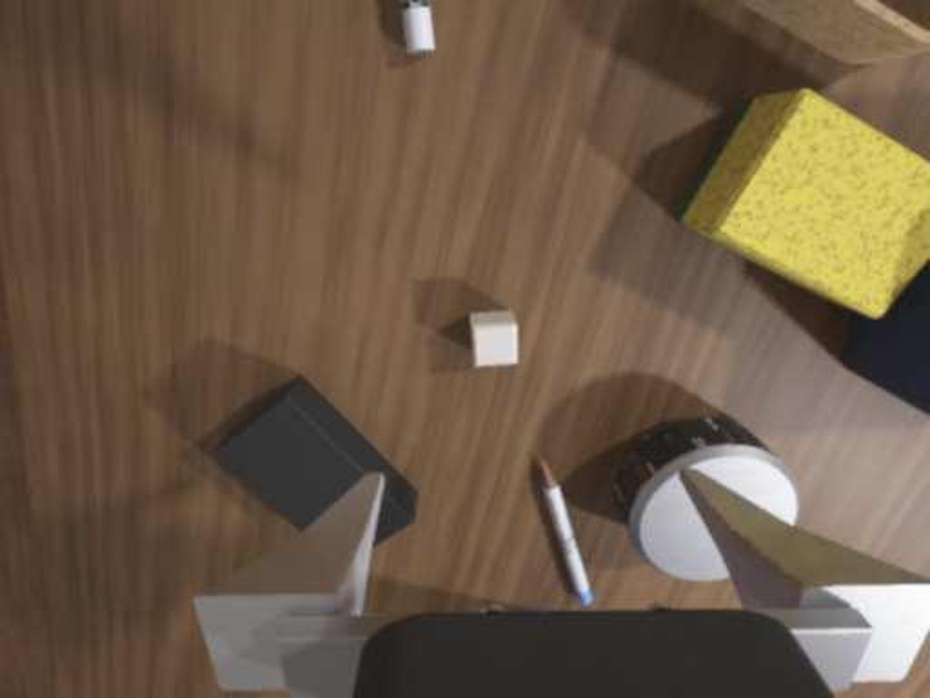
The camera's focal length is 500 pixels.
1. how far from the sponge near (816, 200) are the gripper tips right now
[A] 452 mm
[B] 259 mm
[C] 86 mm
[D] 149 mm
D
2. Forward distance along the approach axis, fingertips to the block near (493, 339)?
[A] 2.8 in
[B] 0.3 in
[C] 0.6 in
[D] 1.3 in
A
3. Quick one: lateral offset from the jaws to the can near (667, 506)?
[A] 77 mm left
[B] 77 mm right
B
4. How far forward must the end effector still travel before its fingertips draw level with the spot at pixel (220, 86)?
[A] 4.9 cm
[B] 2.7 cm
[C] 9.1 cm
C
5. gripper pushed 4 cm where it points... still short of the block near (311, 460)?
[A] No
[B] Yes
B
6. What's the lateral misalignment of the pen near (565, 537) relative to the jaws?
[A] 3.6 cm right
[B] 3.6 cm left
A
